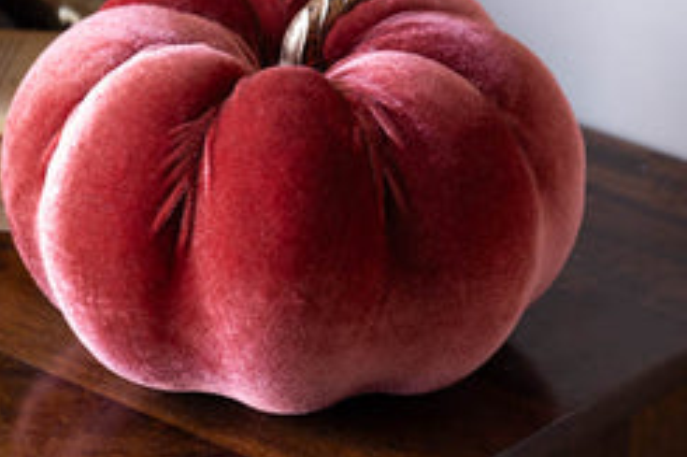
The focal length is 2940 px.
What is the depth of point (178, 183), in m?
0.937
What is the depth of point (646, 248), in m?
1.100
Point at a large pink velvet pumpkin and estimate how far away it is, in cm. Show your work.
Pixel: (290, 186)
Endpoints: (4, 175), (581, 203)
Size in the image = √((581 − 4)² + (203 − 175)²) = 578 px
Actual size ≈ 18.6 cm
Distance from the camera = focal length × actual size ÷ size in the image = 2940 × 18.6 ÷ 578 = 94.6 cm
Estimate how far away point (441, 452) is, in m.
0.962
